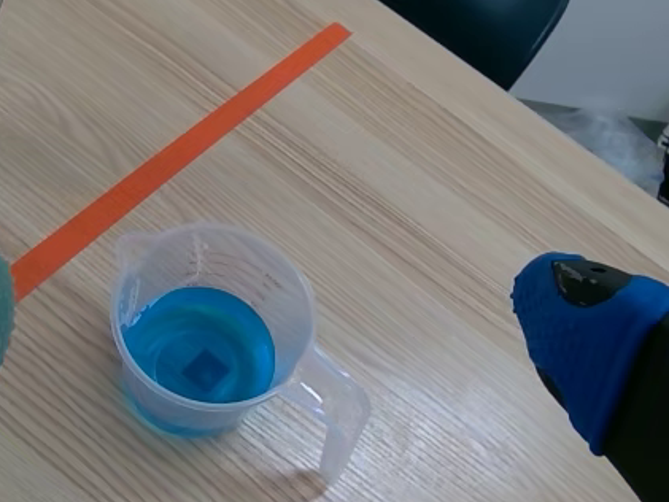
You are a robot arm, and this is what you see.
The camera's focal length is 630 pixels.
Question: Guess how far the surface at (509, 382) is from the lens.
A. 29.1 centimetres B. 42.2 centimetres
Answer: B.

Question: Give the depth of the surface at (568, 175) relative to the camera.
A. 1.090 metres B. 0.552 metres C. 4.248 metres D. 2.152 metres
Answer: B.

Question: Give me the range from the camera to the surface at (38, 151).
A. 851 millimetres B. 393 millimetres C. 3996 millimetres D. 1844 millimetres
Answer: B.

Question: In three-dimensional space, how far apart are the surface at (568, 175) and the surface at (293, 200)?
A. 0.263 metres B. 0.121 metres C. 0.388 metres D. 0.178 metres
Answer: A.

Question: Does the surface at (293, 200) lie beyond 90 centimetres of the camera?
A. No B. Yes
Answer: A.

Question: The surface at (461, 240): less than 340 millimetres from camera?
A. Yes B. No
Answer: B.

